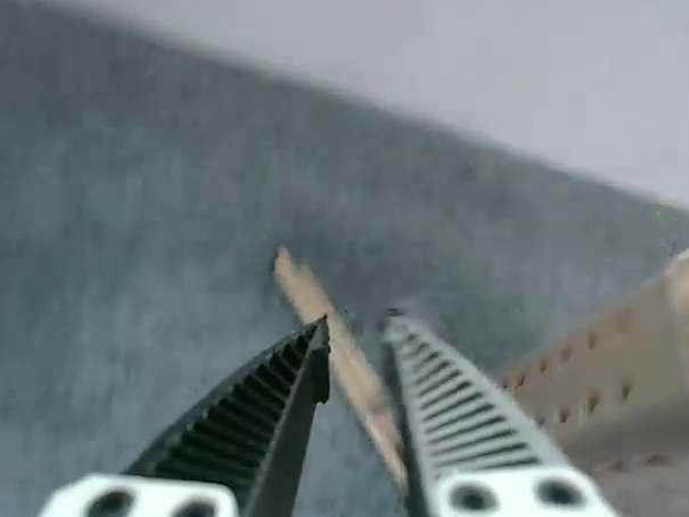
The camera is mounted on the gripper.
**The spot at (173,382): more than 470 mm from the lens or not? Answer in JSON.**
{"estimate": false}

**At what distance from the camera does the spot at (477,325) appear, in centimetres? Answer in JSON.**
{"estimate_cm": 33.9}

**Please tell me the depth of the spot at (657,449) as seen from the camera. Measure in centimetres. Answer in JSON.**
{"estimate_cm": 16.0}

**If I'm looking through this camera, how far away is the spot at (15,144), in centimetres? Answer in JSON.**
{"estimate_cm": 30.6}

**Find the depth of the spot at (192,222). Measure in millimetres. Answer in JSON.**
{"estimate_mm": 315}

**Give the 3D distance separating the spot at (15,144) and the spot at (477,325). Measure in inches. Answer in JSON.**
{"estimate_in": 11.9}

